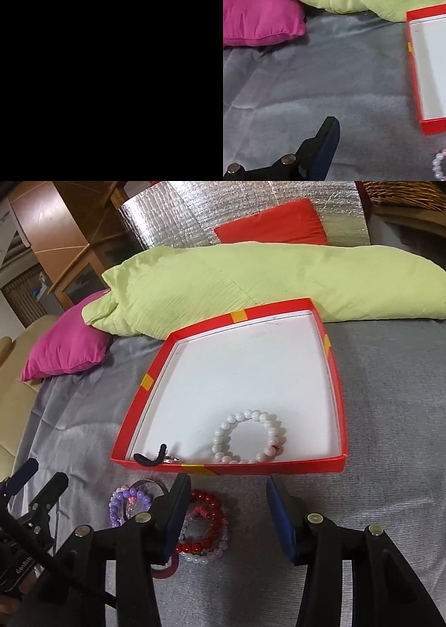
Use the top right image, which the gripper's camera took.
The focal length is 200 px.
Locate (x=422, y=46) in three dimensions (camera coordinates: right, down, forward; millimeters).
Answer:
(148, -74, 306)

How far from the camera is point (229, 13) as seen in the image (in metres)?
0.474

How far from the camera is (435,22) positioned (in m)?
0.337

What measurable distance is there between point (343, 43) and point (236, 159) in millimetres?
332

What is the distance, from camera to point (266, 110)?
36.2 cm

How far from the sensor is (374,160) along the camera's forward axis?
0.208 meters

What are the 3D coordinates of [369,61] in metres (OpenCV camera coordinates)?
(0.060, -0.051, 0.342)

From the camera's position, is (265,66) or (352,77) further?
(265,66)

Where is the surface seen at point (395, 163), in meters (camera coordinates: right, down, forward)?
(0.060, 0.079, 0.195)

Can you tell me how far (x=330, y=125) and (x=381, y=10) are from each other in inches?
13.66

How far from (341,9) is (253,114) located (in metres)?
0.305

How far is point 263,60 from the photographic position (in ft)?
1.812

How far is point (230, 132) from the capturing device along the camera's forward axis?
37.3 centimetres

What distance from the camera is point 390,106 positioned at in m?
0.254

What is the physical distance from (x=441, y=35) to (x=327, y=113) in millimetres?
235

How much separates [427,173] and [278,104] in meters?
0.273

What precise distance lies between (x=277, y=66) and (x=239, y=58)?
13.1 cm

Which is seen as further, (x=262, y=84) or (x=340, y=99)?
(x=262, y=84)

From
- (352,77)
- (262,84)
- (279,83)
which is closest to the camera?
(352,77)

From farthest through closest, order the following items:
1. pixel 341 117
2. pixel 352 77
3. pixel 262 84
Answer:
1. pixel 262 84
2. pixel 352 77
3. pixel 341 117

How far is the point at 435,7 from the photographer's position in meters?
0.332

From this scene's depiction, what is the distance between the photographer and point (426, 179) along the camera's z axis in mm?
166

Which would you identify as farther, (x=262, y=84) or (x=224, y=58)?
(x=224, y=58)
